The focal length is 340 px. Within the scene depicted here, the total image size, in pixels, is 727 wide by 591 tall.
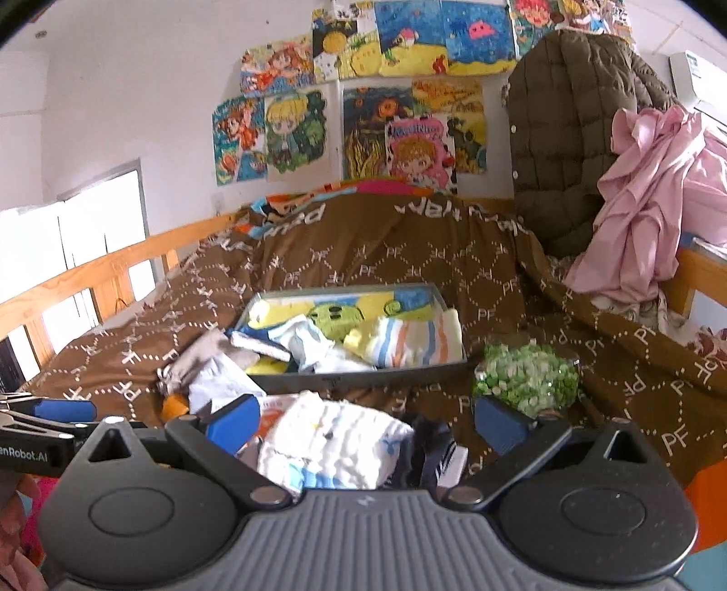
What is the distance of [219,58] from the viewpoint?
1023 millimetres

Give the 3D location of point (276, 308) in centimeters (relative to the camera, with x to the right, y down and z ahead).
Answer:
(-17.6, -1.5, 64.1)

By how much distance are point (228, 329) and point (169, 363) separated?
0.477ft

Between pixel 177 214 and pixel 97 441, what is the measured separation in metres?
1.587

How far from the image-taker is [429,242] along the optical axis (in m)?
0.723

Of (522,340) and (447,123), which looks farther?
(447,123)

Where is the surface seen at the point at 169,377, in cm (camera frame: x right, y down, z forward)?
(-25.0, 7.7, 36.9)

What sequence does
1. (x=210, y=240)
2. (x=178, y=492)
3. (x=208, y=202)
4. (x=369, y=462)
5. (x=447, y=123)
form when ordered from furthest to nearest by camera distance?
(x=208, y=202)
(x=447, y=123)
(x=210, y=240)
(x=369, y=462)
(x=178, y=492)

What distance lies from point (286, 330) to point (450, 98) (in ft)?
3.393

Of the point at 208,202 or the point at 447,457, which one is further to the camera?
the point at 208,202

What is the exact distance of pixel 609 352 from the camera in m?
0.362

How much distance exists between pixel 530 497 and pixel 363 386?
0.391 metres

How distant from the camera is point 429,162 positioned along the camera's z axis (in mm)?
1097

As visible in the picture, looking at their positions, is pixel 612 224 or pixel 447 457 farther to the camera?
pixel 612 224

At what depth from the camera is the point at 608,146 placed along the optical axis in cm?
50.7

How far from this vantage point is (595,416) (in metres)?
0.295

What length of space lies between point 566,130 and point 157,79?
1.702 meters

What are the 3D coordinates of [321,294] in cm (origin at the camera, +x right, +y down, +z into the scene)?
(-9.0, -4.2, 65.3)

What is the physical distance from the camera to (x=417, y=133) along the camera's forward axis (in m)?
1.063

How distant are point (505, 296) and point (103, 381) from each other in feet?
2.150

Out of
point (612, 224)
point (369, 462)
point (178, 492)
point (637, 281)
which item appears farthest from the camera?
point (612, 224)

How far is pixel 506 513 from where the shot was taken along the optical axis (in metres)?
0.048

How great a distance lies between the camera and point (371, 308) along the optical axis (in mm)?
625
